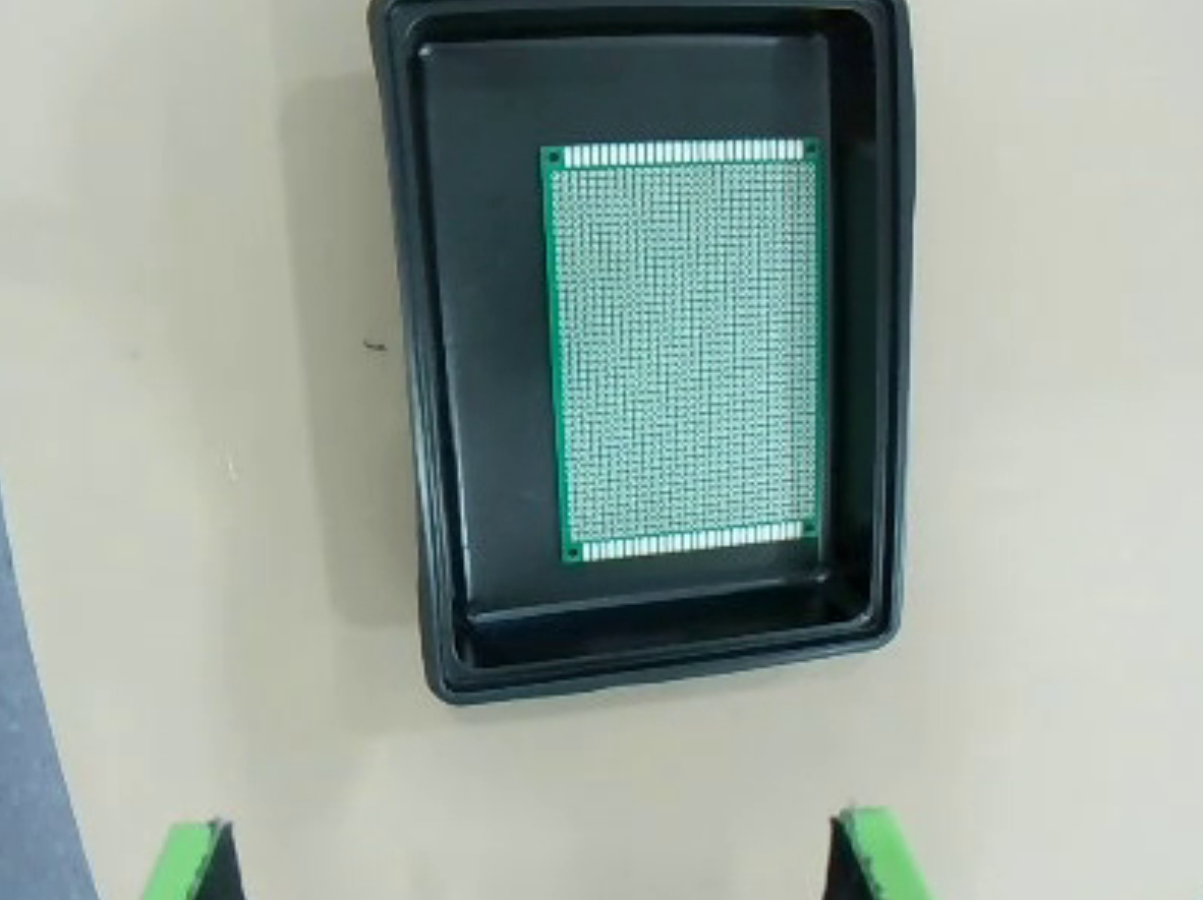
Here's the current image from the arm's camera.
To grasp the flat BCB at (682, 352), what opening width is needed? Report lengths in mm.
80 mm.
